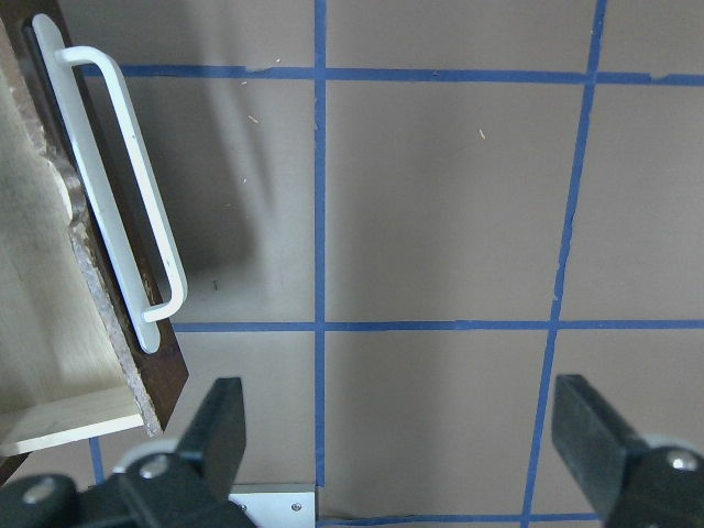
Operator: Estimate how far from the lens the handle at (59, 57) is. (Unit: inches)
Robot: 11.2 inches
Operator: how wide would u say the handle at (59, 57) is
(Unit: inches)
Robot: 1.6 inches
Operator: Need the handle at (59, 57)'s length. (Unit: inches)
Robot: 6.5 inches
